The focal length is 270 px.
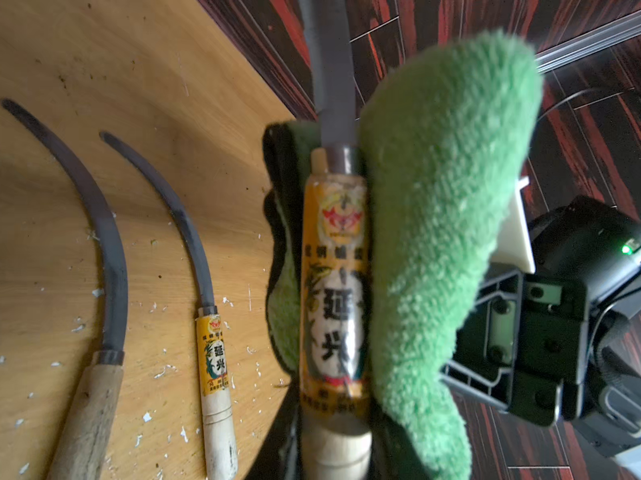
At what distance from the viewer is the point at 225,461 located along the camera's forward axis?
0.728 ft

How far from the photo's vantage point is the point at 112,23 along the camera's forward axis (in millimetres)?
256

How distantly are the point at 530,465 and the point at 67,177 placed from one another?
84.3cm

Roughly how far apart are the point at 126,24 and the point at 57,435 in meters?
0.321

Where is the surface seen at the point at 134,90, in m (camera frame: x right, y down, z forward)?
(-0.172, -0.130, 0.259)

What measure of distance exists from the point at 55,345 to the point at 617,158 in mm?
904

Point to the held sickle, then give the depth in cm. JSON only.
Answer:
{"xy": [333, 291], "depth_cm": 6.4}

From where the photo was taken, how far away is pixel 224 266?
30.8 cm

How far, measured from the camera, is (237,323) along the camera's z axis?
305 millimetres

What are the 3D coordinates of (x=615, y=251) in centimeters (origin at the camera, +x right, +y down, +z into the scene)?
(18.6, 0.6, 16.1)

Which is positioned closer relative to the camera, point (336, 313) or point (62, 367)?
point (336, 313)

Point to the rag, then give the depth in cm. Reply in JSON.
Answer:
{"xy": [436, 229], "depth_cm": 5.8}

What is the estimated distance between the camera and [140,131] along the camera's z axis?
25.4 cm

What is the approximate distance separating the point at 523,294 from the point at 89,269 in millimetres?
273

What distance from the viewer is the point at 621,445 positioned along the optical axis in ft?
0.603

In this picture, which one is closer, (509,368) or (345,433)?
(345,433)

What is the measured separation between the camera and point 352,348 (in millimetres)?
65

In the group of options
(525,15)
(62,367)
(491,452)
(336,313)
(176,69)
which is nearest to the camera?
(336,313)

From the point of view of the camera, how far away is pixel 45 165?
0.184m
